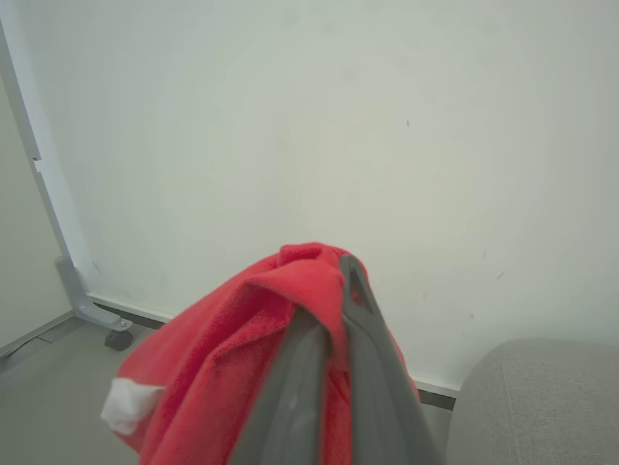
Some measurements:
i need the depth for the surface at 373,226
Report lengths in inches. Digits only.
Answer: 22.4
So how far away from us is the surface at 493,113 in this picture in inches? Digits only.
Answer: 16.9
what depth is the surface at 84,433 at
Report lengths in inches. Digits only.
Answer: 26.6
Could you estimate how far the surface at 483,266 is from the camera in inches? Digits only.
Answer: 19.8
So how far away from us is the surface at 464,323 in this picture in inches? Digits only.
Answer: 21.6
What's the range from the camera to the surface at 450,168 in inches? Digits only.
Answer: 18.9
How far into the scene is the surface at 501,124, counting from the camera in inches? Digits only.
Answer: 16.8
